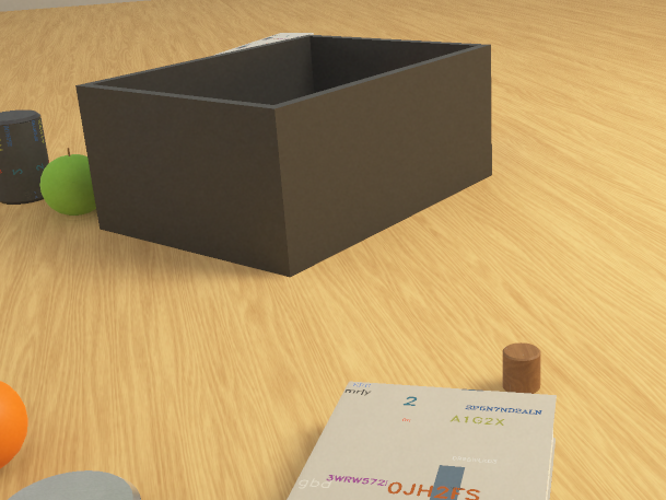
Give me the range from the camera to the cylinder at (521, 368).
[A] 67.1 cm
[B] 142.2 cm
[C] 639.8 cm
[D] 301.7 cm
A

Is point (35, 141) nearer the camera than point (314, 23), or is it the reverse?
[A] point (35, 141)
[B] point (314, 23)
A

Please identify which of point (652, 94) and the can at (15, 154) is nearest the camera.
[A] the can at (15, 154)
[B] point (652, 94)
A

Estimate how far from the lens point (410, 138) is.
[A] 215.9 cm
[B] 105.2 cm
B

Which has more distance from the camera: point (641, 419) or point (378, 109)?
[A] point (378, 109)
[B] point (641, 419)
A

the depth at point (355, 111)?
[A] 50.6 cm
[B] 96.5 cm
B

